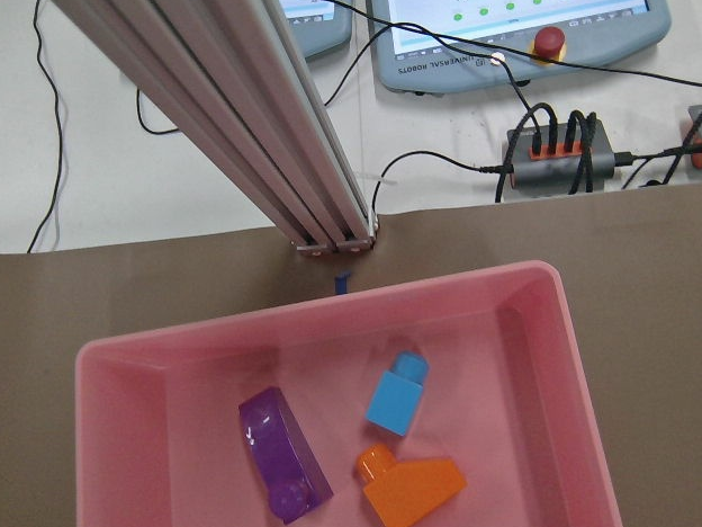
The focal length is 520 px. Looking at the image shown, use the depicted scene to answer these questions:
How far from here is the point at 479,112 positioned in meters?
0.570

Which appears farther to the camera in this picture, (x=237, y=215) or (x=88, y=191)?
(x=88, y=191)

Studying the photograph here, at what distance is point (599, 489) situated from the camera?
0.947 feet

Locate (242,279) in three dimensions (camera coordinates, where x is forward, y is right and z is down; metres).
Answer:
(0.456, -0.095, 0.014)

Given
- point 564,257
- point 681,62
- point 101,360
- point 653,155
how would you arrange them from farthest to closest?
point 681,62 → point 653,155 → point 564,257 → point 101,360

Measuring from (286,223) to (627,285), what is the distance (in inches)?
10.33

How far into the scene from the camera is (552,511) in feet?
1.207

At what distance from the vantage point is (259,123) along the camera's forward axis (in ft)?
0.793

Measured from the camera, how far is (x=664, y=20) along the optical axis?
52.1 centimetres

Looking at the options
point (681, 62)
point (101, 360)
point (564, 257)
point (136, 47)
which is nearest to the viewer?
point (136, 47)

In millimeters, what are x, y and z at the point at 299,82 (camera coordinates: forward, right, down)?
(226, -22, -79)

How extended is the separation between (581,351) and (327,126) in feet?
0.840

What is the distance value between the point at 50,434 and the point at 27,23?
23.60 inches

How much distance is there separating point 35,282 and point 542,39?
1.804ft

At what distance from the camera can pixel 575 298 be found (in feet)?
1.316

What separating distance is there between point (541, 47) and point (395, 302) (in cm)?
33.6

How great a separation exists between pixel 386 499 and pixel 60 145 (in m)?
0.594

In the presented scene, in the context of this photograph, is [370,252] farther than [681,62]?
No

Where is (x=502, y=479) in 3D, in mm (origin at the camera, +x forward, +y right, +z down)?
(379, 110, 157)

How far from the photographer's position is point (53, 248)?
0.631 metres

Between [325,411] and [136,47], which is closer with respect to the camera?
[136,47]

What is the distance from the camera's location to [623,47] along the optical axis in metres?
0.526

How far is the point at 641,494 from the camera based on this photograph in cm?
36.1
